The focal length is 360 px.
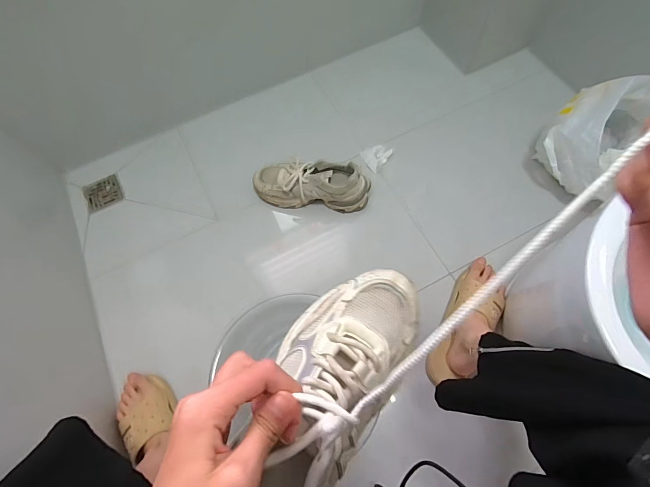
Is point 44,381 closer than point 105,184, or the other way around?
point 44,381

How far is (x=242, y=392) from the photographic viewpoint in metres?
0.22

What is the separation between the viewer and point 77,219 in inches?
39.66

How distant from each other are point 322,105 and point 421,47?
0.43 meters

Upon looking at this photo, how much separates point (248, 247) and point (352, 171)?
33.1 cm

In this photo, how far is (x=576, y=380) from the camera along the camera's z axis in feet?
1.39

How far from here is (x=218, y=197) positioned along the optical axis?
3.204 ft

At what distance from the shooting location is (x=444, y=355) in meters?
0.75

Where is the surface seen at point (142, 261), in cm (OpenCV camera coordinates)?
(-44.1, 4.4, 86.5)

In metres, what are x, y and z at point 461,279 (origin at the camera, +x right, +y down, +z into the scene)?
(0.314, 0.083, 0.817)

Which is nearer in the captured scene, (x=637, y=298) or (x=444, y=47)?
(x=637, y=298)

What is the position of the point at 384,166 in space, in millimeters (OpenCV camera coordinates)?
(162, -214, 980)

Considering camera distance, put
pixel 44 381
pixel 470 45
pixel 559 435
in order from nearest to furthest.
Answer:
pixel 559 435
pixel 44 381
pixel 470 45

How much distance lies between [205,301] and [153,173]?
419mm

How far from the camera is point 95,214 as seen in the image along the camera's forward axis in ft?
3.22

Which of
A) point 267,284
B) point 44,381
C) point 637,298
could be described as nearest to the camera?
point 637,298

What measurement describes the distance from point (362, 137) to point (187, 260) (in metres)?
0.61

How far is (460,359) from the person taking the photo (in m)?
0.71

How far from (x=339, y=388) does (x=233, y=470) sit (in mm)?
104

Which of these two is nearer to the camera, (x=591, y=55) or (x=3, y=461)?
(x=3, y=461)

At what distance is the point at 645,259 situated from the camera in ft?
0.63

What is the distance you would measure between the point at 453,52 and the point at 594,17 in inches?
15.02

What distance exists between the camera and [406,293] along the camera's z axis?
349 millimetres
